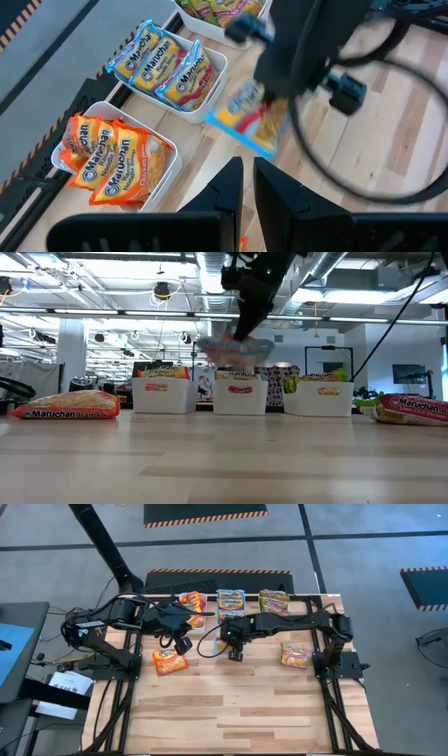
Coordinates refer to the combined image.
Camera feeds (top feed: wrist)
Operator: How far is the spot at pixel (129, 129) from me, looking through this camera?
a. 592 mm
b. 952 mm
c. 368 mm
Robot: c
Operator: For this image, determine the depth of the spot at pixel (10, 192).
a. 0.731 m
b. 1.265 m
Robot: b
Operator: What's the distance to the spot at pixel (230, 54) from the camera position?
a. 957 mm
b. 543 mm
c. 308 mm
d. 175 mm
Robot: b
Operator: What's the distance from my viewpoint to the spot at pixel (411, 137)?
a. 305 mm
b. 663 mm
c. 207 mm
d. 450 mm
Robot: d
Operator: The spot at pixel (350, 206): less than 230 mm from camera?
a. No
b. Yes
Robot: a
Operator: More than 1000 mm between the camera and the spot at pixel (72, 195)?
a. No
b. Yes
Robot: a
